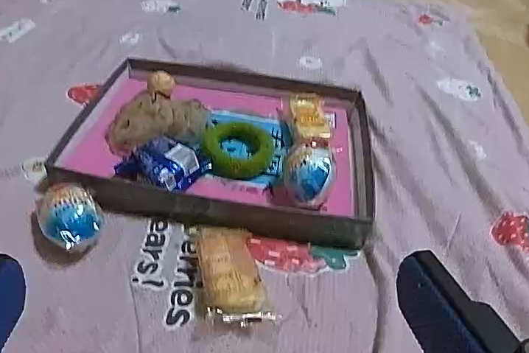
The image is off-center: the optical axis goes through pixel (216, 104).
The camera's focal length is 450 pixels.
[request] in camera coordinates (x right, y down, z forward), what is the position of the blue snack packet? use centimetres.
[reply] [-4.4, 3.6, 42.3]
